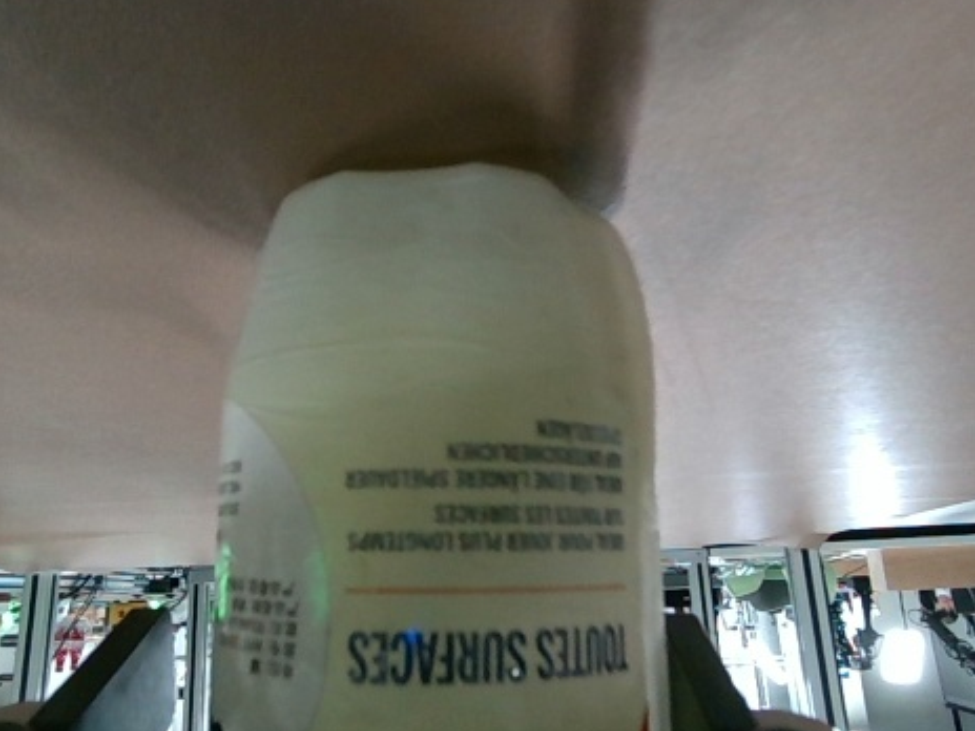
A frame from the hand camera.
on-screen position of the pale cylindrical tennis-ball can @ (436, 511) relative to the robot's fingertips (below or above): Above
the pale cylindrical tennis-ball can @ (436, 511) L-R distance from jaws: Right 7 mm
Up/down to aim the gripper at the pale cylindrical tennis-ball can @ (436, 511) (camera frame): Up
